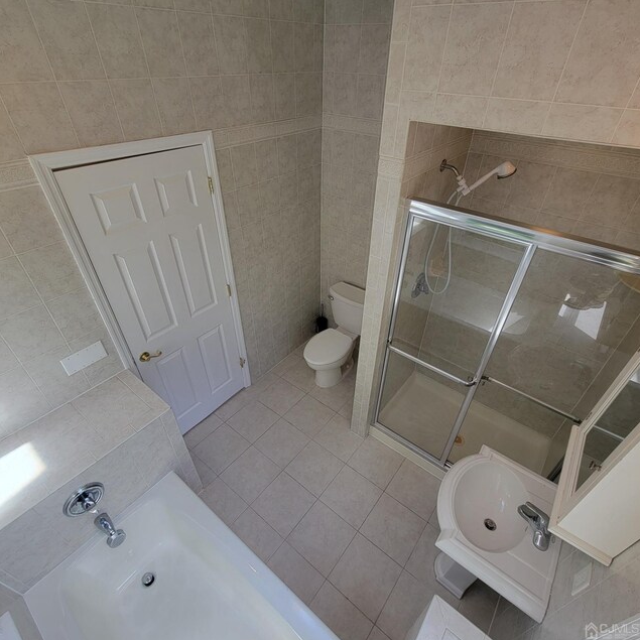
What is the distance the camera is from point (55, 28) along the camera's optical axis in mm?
1251

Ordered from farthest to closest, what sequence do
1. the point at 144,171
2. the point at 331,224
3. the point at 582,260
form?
the point at 331,224 > the point at 144,171 > the point at 582,260

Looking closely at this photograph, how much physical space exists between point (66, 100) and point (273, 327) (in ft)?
6.29

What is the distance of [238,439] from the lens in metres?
2.58

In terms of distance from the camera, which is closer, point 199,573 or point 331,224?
point 199,573

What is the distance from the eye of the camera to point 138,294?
6.18ft

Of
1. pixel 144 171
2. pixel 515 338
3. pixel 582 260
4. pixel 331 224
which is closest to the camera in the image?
pixel 582 260

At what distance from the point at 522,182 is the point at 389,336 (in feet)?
4.00

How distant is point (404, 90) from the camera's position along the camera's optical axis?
54.9 inches

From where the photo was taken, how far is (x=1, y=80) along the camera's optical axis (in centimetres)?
120

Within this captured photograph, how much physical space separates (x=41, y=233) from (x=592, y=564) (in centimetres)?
231

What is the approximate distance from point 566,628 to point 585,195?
200 cm

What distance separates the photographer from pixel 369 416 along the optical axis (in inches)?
99.0

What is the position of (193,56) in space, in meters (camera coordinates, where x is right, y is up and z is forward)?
(-0.60, 1.23, 1.64)

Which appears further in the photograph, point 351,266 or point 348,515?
point 351,266

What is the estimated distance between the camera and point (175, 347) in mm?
2212

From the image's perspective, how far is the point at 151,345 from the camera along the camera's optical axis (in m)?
2.05

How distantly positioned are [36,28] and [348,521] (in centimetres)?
268

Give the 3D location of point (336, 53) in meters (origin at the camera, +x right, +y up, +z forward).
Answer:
(0.10, 1.69, 2.22)

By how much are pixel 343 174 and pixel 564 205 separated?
143 centimetres

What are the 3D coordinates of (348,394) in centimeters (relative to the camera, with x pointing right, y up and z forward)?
(24, -62, 291)

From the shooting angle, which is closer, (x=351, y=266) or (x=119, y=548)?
(x=119, y=548)

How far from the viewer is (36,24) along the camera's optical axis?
1.21 metres
